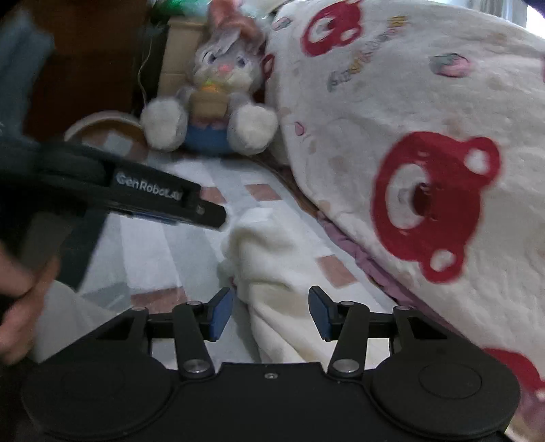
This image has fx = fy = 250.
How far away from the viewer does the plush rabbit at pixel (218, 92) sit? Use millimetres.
approx. 477 millimetres

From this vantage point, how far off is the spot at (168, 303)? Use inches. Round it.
approx. 10 inches

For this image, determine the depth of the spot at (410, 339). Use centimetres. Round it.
approx. 6 centimetres

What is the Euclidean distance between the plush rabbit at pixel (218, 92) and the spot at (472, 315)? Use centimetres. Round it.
approx. 63 centimetres

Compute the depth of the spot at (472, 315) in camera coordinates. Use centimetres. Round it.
approx. 28 centimetres

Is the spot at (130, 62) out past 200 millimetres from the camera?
yes

